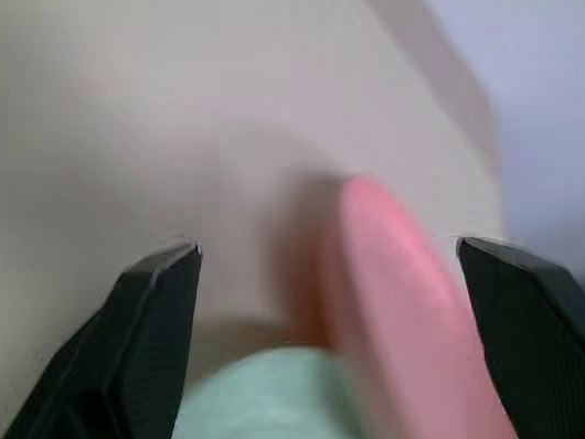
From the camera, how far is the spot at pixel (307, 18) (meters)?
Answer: 0.328 m
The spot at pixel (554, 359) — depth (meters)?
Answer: 0.066 m
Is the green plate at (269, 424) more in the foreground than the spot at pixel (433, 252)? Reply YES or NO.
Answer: YES
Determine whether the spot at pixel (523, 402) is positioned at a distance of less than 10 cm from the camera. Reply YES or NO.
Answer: YES
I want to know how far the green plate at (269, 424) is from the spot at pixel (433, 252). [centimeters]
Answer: 19.8 cm
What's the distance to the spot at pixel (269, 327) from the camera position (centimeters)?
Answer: 18.9 cm
